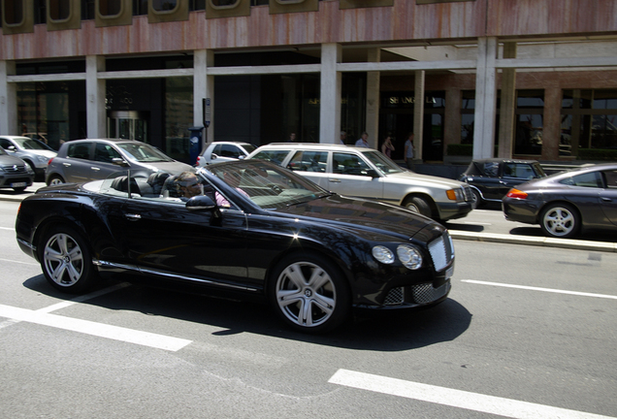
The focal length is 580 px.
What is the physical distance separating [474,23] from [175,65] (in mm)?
14611

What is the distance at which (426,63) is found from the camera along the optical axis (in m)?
20.5

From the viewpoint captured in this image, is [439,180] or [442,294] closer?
[442,294]

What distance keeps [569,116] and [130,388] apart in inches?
1232

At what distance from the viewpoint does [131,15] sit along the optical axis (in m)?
25.8

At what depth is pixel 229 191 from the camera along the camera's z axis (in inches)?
217

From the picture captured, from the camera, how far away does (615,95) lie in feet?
98.4

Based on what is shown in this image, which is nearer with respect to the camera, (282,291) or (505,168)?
(282,291)

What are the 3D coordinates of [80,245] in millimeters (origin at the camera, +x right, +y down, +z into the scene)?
(-2408, 384, 6152)

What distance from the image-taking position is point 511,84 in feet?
78.9

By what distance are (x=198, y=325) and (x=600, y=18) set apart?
57.8 feet

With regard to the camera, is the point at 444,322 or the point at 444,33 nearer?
the point at 444,322

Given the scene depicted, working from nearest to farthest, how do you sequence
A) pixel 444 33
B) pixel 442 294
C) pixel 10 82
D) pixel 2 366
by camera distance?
pixel 2 366
pixel 442 294
pixel 444 33
pixel 10 82

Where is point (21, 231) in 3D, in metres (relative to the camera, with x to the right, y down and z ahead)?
(-3.23, 0.25, 6.58)

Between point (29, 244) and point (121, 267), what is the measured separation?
1380 millimetres

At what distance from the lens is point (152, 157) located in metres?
15.5

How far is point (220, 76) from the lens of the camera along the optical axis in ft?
86.5

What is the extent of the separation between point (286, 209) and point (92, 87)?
2469cm

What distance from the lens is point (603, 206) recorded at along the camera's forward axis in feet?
32.8

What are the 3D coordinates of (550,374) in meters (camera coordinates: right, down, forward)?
(1.76, 1.20, 4.24)

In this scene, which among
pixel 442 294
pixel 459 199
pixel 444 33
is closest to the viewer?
pixel 442 294

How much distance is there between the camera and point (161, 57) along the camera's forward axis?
28047 mm

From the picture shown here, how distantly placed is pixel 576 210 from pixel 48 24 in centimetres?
2631
